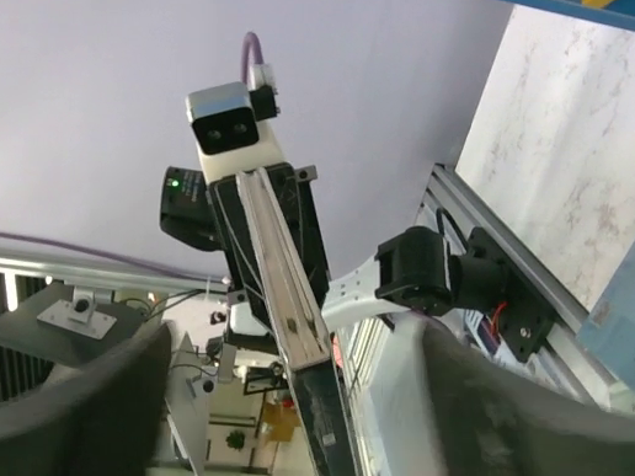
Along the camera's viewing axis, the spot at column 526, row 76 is 599 mm out.
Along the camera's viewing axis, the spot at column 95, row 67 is 706 mm out.
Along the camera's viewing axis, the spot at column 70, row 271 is 829 mm out.
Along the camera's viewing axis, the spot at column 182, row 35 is 699 mm out.
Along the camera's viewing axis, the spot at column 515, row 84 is 622 mm out.
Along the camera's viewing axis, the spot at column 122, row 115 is 741 mm out.
